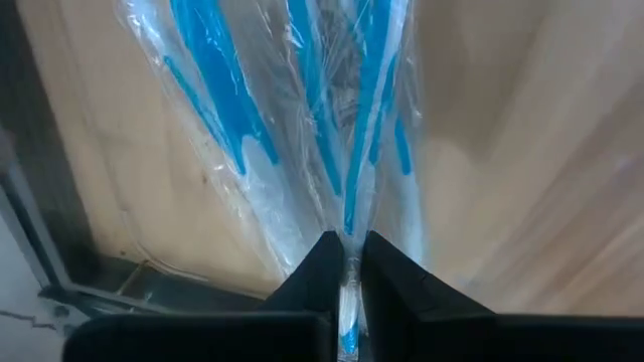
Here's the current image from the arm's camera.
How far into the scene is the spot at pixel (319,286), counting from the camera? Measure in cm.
~7 cm
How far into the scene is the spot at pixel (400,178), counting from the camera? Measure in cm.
~12 cm
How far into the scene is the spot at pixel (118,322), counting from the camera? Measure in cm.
~3 cm
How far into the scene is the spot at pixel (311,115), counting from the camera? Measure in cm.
~11 cm
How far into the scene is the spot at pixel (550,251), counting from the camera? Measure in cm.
~13 cm
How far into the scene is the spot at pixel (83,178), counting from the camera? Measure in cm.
~15 cm
